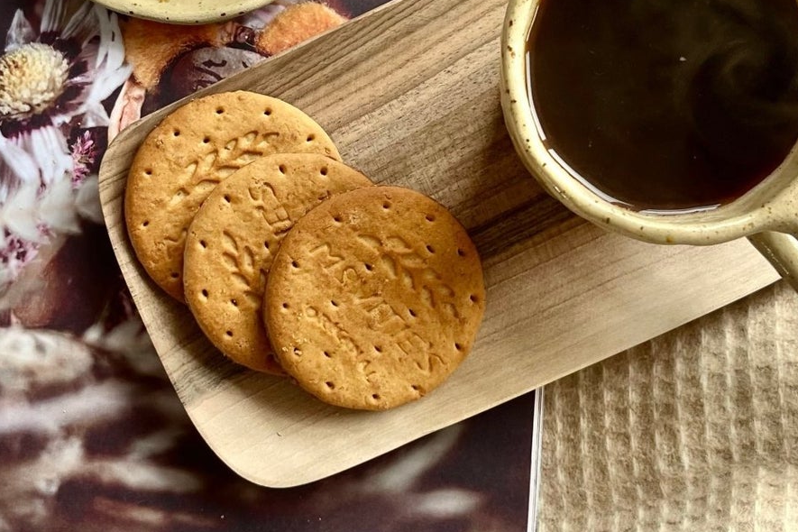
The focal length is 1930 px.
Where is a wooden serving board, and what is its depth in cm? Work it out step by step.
Location: (475, 171)
Edges: (152, 338), (747, 244)
Apparent span = sqrt((747 - 152)**2 + (338 - 244)**2) = 602 px
Actual span ~ 17.9 cm
Distance = focal length * actual span / apparent span = 1930 * 17.9 / 602 = 57.4 cm
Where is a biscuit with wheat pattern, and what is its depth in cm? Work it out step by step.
Location: (373, 298)
Edges: (300, 385), (448, 212)
Apparent span = sqrt((448 - 300)**2 + (385 - 212)**2) = 228 px
Actual span ~ 6.6 cm
Distance = focal length * actual span / apparent span = 1930 * 6.6 / 228 = 55.9 cm
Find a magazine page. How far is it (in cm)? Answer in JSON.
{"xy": [38, 243], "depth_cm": 59.6}
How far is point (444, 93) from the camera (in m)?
0.579
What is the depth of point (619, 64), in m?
0.532
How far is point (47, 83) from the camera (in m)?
0.600
